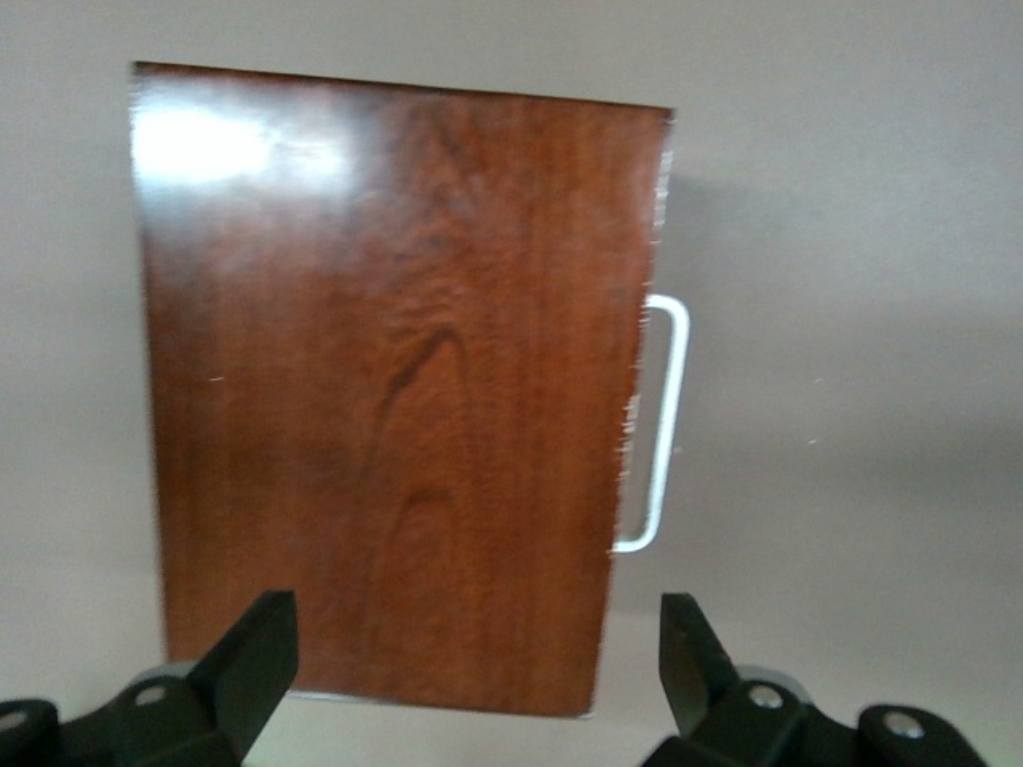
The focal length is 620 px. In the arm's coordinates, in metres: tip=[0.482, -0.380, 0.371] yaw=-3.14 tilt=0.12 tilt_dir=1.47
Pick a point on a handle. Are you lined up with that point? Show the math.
Handle: at (673, 307)
Going straight down, the gripper lands at: (500, 442)
Offset right in the picture ≈ 0.139 m
Offset up in the picture ≈ 0.054 m
Picture right, in the arm's axes = (cos(yaw), sin(yaw)) = (cos(-3.14), sin(-3.14)) = (-1.000, -0.002)
Picture up, in the arm's axes = (-sin(yaw), cos(yaw)) = (0.002, -1.000)
Move = offset right × picture right + offset up × picture up = 0.139 × (-1.000, -0.002) + 0.054 × (0.002, -1.000) = (-0.139, -0.054) m
Target = tip + move = (0.482, -0.380) + (-0.139, -0.054) = (0.343, -0.434) m
Length of the move = √((-0.139)² + (-0.054)²) = 0.149 m
Lined up (within 0.02 m)? 0.149 ≥ 0.02, so no
